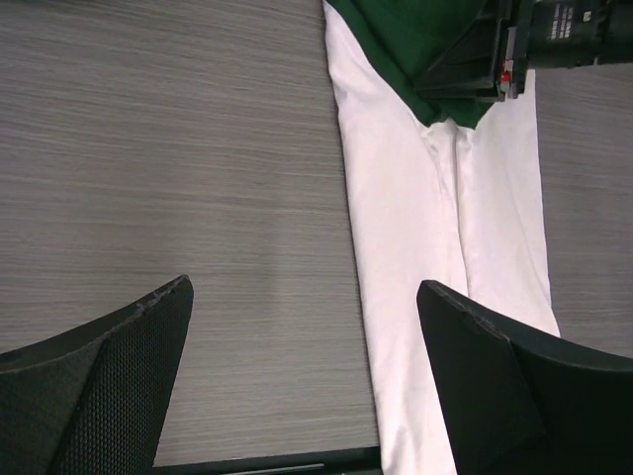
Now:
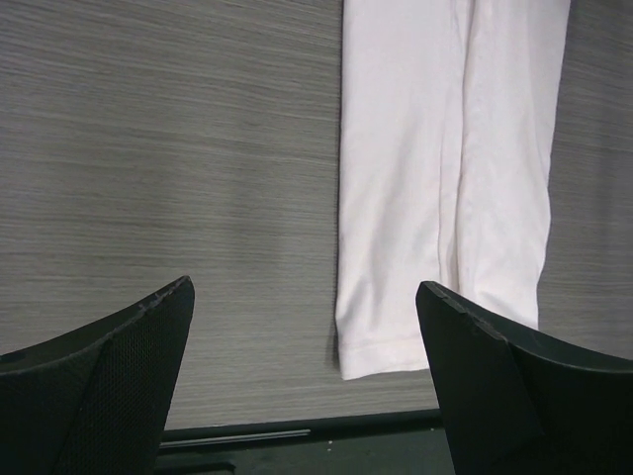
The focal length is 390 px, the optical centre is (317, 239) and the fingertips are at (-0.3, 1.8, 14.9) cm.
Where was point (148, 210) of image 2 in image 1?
[172, 260]
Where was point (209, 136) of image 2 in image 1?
[223, 195]
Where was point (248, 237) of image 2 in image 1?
[258, 281]
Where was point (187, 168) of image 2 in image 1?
[204, 223]
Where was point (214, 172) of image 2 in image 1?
[228, 225]
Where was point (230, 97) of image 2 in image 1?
[240, 162]
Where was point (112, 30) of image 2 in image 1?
[143, 115]
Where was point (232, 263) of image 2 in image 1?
[245, 304]
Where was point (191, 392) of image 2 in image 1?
[209, 426]
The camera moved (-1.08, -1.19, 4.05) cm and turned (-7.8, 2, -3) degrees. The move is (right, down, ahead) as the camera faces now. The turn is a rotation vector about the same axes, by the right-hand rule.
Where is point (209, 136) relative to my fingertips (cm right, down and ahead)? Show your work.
Match in image 1: (223, 195)
Lens distortion: small
With the camera's turn undone = (223, 195) rotated by (7.8, -2, 3) degrees = (210, 134)
Shift in y = 134 - 136 = -2 px, too small to triangulate
Depth: about 29.8 cm
Right of the camera = (x - centre x) * depth / focal length = (209 - 317) * 29.8 / 390 = -8.3 cm
Down from the camera = (y - centre y) * depth / focal length = (136 - 239) * 29.8 / 390 = -7.9 cm
Offset = (right, down, depth) - fingertips = (-8.3, -7.9, 29.8) - (-0.3, 1.8, 14.9) = (-8.0, -9.7, 14.9) cm
Between the fingers? no
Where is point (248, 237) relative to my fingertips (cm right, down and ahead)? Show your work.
Match in image 1: (258, 281)
Lens distortion: small
With the camera's turn undone = (258, 281) rotated by (7.8, -2, 3) degrees = (244, 224)
Shift in y = 224 - 237 = -13 px
Pixels from centre = 224 - 239 = -15 px
Depth = (focal length * move down - pixels from centre * move ahead) / shift = (390 * (-1.19) - (-15) * 4.05) / (-13) = (-464.1 - (-60.75)) / (-13) = -403.35 / (-13) = 31.0 cm
Right of the camera = (x - centre x) * depth / focal length = (248 - 317) * 31.0 / 390 = -5.5 cm
Down from the camera = (y - centre y) * depth / focal length = (237 - 239) * 31.0 / 390 = -0.2 cm
Offset = (right, down, depth) - fingertips = (-5.5, -0.2, 31.0) - (-0.3, 1.8, 14.9) = (-5.2, -2.0, 16.1) cm
Between the fingers? no
